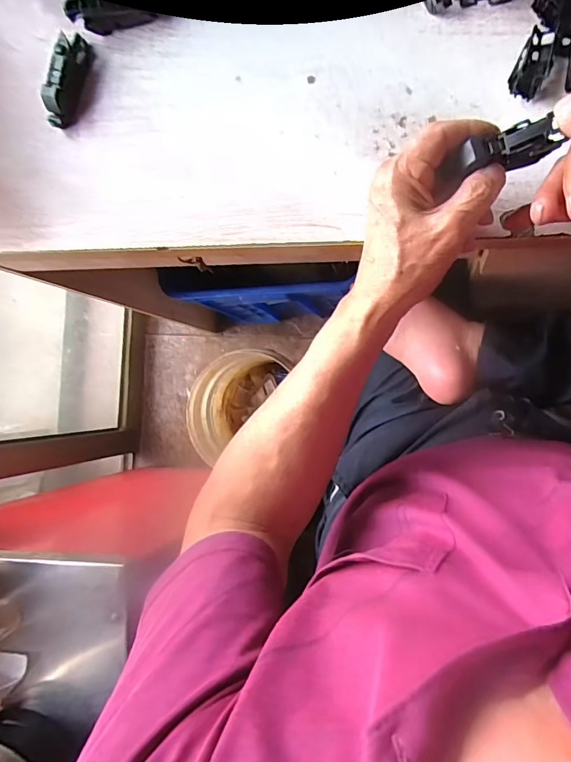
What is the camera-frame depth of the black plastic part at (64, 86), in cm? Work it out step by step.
Edge pixels: (79, 33), (54, 127)
Actual size across the line of sight ≈ 8.4 cm
Size in the image = √((79 - 54)² + (127 - 33)²) = 97 px
Focal length ≈ 450 px
Distance = focal length · actual size / size in the image = 450 · 8.4 / 97 = 39.0 cm
